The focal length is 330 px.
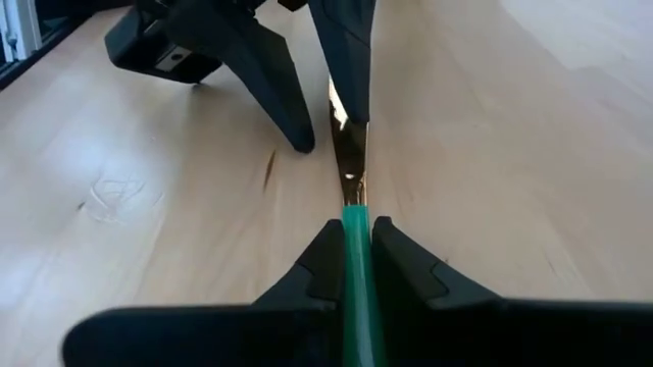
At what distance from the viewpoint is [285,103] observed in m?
0.139

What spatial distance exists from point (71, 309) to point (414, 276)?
0.126 meters

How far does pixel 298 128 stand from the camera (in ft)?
0.456

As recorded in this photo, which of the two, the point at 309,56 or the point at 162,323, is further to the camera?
the point at 309,56

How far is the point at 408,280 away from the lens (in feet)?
0.226

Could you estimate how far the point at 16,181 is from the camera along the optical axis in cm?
17.8

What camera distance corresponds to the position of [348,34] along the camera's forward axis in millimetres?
129

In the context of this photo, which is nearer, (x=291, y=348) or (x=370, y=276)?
(x=291, y=348)

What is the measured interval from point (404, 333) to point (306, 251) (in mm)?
28

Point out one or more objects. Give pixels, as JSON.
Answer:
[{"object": "gold blade", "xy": [352, 163]}, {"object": "green handle", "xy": [356, 226]}]

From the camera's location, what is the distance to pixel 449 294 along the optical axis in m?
0.061

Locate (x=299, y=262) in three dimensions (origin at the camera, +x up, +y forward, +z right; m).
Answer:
(-0.018, 0.075, -0.006)

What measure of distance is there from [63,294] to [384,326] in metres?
0.121

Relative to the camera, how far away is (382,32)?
206mm

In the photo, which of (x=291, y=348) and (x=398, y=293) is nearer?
(x=291, y=348)

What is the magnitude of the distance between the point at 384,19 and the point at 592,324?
21.7 cm

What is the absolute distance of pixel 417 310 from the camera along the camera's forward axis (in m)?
0.064

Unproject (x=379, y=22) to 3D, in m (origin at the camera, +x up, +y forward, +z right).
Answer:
(0.105, 0.214, 0.034)
